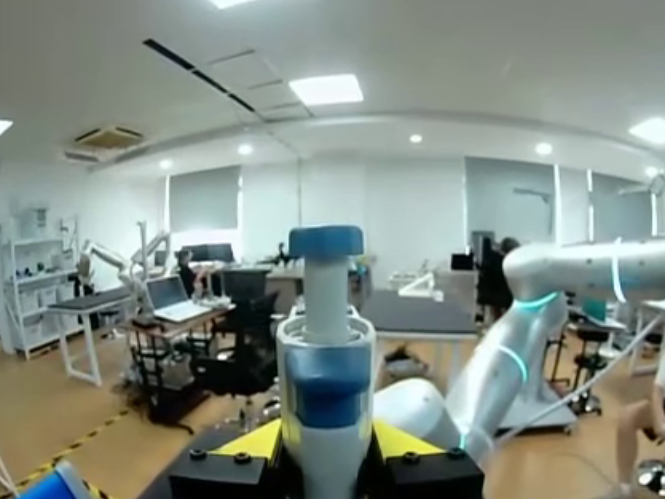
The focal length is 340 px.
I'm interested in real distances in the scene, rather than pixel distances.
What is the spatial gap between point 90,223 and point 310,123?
3.65 m

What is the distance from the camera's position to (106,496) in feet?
3.63

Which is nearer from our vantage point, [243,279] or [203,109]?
[203,109]

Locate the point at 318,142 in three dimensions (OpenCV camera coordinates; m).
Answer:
(-0.190, -1.488, 4.542)

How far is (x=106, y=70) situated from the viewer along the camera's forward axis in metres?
1.89

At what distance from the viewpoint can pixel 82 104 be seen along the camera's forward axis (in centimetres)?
229.3

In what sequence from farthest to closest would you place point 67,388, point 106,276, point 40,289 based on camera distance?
point 106,276, point 40,289, point 67,388

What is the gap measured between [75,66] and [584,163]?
6.24 meters

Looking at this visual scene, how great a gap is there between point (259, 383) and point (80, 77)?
2.62 m

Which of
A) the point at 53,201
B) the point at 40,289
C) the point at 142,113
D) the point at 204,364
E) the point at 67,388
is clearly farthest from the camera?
the point at 53,201

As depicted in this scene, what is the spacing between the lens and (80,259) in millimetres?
2244

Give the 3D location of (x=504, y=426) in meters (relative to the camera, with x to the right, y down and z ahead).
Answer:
(1.110, 1.078, 1.730)

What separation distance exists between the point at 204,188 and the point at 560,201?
6.09 m

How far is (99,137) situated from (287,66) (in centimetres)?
248.8

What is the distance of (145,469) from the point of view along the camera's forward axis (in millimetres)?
1409

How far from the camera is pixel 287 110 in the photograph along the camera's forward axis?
3.52 metres

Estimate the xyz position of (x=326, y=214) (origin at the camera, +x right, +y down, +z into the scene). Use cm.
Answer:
(-9.7, -55.4, 533.1)

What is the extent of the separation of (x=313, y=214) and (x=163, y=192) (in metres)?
3.05

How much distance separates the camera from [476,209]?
4.98m

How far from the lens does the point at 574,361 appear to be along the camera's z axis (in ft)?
6.78

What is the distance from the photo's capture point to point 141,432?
1.77 meters

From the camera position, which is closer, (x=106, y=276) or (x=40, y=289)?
(x=40, y=289)

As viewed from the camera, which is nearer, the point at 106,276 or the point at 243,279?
the point at 243,279
